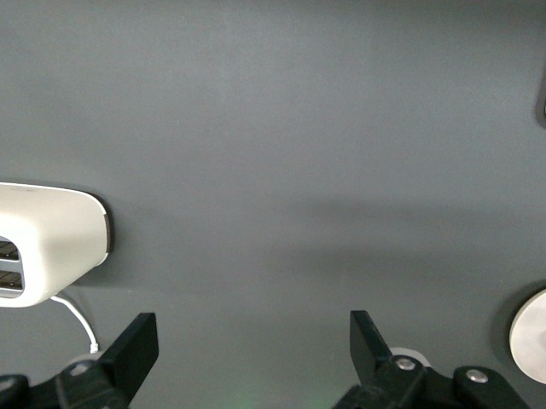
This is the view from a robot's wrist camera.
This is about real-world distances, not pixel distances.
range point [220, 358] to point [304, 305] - 0.19 meters
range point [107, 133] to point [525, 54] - 0.62 meters
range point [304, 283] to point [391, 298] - 0.15 meters
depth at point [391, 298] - 0.57 meters
